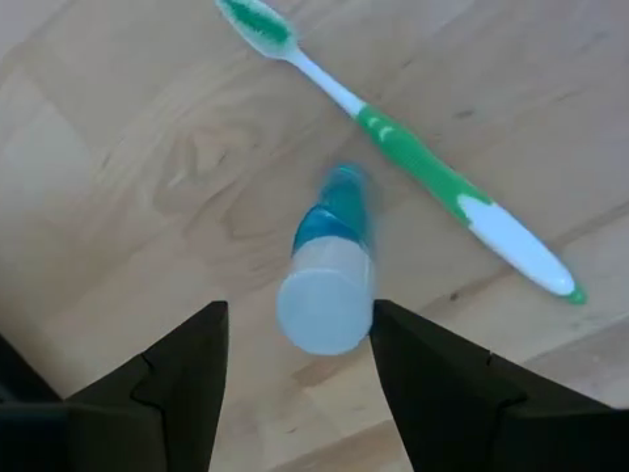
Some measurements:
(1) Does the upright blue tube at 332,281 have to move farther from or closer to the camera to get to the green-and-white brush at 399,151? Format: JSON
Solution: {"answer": "farther"}
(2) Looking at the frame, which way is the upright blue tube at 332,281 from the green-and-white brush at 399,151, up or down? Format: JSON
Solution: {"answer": "down"}
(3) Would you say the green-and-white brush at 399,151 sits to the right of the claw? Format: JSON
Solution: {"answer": true}
